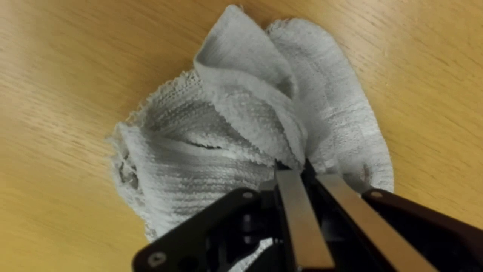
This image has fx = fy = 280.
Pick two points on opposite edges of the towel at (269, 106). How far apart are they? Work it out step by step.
Physical span ≈ 17.1 cm
Endpoints: (110, 139), (361, 88)
Span in pixels = √((361 − 110)² + (139 − 88)²) = 256 px
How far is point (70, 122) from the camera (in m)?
0.198
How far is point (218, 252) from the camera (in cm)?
9.7
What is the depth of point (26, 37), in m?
0.175
